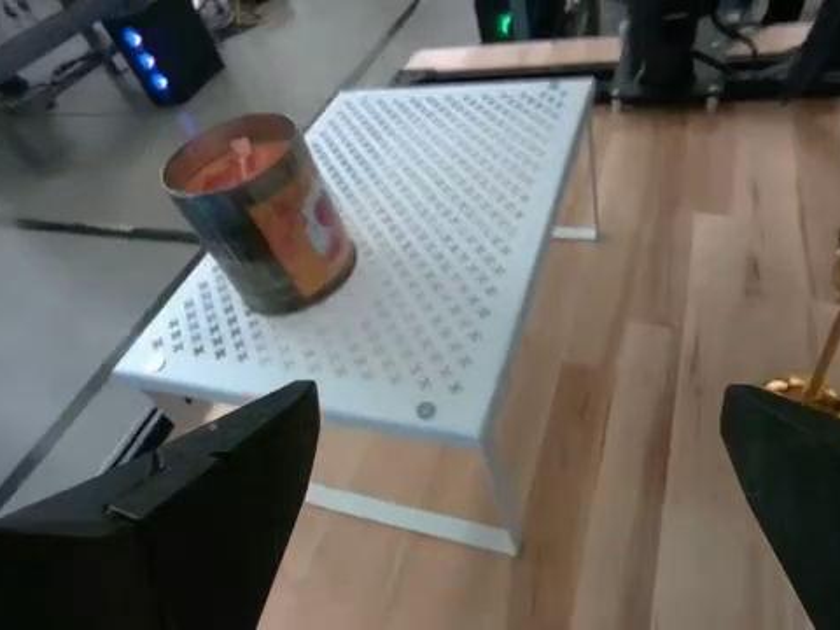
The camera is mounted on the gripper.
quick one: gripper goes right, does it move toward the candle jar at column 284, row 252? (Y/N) N.
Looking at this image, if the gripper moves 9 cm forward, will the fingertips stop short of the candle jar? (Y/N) Y.
